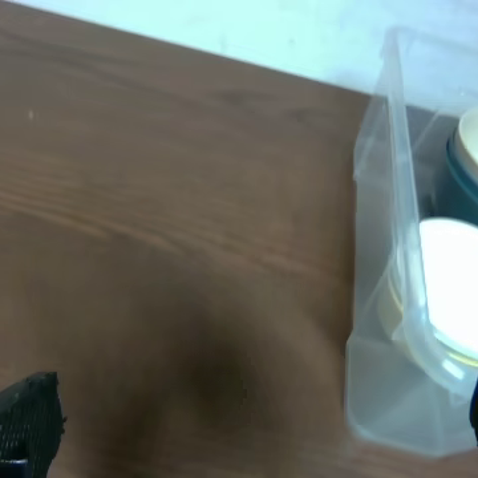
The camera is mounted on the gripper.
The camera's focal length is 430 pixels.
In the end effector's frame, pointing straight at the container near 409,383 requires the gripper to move down.
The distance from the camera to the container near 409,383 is 9 in.
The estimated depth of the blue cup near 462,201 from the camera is 15 in.
